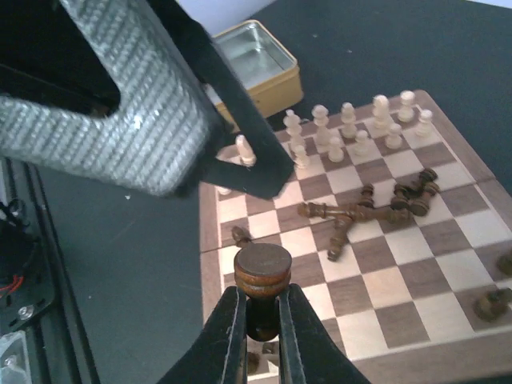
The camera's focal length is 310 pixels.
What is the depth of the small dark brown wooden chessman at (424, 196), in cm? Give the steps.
Real size ≈ 3.5 cm
Opposite edges: (415, 215), (432, 181)
Apparent size = √((432 − 415)² + (215 − 181)²) = 38 px
Distance from the camera = focal length × real size ÷ apparent size = 310 × 3.5 ÷ 38 = 28.6 cm
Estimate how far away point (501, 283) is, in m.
0.234
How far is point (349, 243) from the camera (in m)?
0.285
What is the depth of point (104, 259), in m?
0.385
